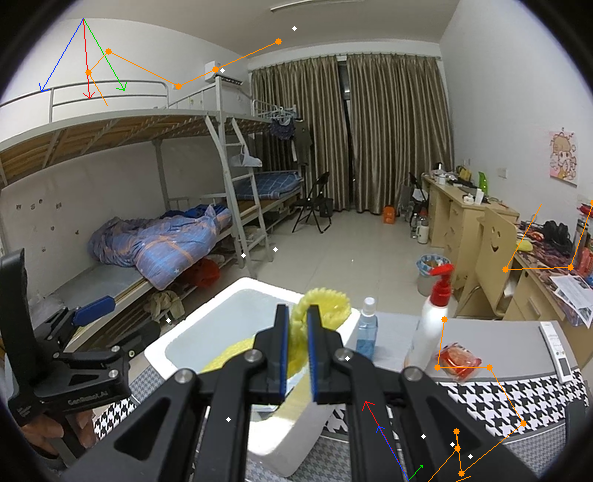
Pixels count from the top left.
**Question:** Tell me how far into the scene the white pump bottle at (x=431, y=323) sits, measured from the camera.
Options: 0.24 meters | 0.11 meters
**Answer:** 0.24 meters

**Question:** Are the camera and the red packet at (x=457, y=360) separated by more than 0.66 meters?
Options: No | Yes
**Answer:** No

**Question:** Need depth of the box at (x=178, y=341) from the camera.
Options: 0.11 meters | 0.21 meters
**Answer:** 0.21 meters

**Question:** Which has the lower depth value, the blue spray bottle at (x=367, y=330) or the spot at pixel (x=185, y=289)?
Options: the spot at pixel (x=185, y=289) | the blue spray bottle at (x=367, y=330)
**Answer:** the blue spray bottle at (x=367, y=330)

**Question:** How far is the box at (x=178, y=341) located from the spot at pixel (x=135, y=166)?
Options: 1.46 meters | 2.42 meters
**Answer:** 2.42 meters

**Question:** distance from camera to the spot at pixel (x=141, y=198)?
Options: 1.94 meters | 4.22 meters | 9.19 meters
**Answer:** 1.94 meters

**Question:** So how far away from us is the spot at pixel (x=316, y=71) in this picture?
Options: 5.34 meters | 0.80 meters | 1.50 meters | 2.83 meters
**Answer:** 2.83 meters

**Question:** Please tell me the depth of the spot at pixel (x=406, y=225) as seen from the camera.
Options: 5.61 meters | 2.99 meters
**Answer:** 2.99 meters

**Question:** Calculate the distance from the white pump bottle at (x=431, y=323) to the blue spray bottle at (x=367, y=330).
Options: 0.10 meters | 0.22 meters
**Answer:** 0.10 meters

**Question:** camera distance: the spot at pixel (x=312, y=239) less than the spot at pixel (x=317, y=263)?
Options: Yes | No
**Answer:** No

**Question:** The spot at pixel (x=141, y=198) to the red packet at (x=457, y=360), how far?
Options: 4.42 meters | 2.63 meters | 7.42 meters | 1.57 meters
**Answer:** 2.63 meters

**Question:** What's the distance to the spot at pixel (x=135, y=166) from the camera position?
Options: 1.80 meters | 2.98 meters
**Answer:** 1.80 meters

